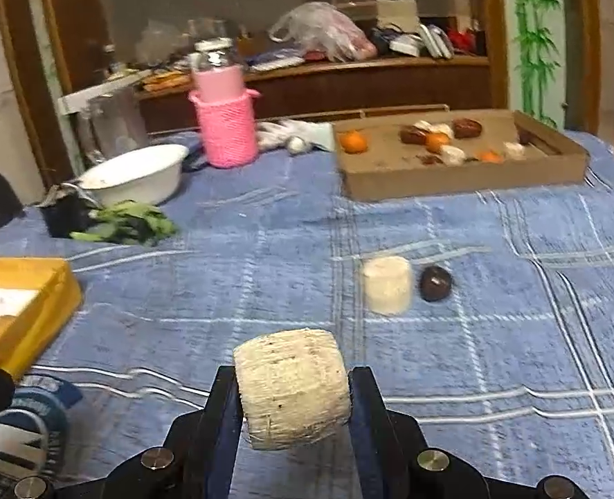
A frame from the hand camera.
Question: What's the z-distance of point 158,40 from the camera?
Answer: 1.180 metres

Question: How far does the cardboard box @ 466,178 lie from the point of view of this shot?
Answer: 0.426 metres

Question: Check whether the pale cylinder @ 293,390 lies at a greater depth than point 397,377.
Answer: no

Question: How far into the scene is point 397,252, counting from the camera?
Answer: 0.347 metres

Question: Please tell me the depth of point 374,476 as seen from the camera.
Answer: 0.076 metres

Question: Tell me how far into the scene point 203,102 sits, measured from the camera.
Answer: 0.562 metres

